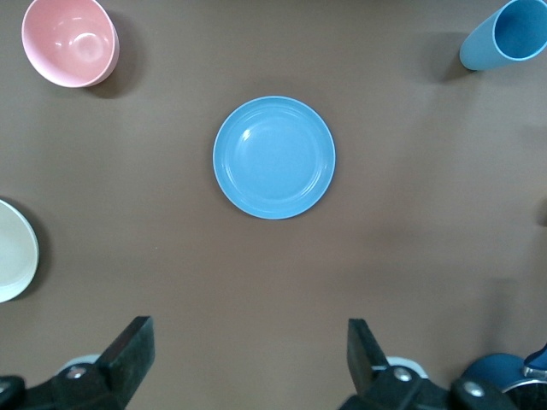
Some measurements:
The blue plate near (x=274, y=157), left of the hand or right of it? Right.
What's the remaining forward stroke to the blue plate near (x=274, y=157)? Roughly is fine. About 0.40 metres.
